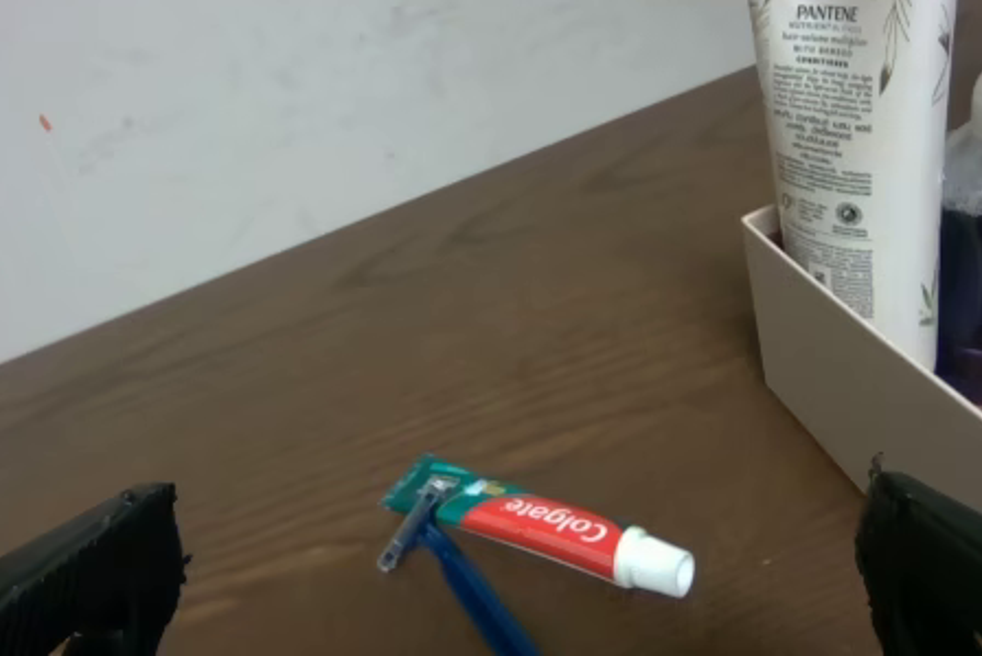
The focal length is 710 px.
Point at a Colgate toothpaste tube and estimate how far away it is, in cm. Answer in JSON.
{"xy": [487, 505], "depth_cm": 29.6}
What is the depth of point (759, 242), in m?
0.274
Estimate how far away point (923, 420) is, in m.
0.200
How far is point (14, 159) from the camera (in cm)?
54.2
